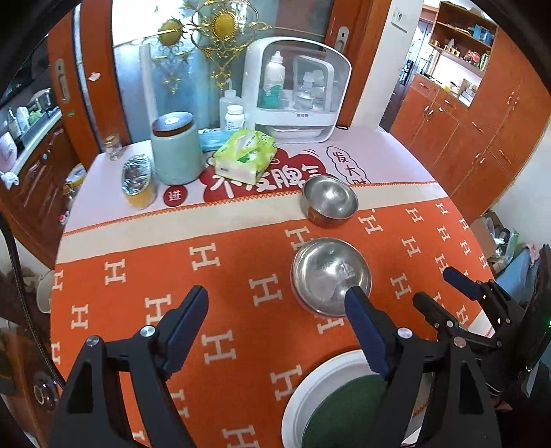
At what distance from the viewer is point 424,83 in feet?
4.20

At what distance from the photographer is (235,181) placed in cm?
44.8

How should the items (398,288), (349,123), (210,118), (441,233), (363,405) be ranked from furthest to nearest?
1. (349,123)
2. (210,118)
3. (441,233)
4. (398,288)
5. (363,405)

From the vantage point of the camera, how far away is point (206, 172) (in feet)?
1.49

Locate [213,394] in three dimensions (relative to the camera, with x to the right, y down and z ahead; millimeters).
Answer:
(-83, 220, 220)

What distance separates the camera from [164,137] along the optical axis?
0.32 m

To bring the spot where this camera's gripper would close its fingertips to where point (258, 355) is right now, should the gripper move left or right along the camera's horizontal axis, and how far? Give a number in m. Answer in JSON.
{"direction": "left", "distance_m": 0.022}

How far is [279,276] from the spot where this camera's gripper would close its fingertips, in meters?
0.21

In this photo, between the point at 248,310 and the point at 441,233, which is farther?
the point at 441,233

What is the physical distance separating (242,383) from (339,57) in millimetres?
694

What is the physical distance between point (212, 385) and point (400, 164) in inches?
30.97

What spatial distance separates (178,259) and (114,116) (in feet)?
1.60

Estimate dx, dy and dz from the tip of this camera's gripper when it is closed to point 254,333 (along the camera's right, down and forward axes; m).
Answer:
(-0.028, 0.108, 0.150)

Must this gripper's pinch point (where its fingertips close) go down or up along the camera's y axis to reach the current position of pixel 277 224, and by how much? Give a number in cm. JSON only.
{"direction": "up", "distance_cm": 5.2}

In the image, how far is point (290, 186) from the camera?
1.506 feet

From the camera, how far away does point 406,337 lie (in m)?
0.07

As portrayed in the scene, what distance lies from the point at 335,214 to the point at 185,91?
0.54m

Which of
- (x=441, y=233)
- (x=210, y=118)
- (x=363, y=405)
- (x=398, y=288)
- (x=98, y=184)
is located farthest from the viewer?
(x=210, y=118)

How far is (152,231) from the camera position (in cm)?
34.7

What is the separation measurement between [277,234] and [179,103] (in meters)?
0.49

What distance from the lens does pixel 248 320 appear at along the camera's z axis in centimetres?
29.1

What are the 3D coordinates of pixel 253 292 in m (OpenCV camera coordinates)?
(-0.032, 0.090, 0.316)

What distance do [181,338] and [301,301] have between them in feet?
0.65

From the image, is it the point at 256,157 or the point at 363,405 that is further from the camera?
the point at 256,157

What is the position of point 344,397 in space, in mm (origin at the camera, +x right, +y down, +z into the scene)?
(91, 213, 204)

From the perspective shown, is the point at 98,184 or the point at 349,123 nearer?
the point at 98,184

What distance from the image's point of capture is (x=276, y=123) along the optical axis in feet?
1.55
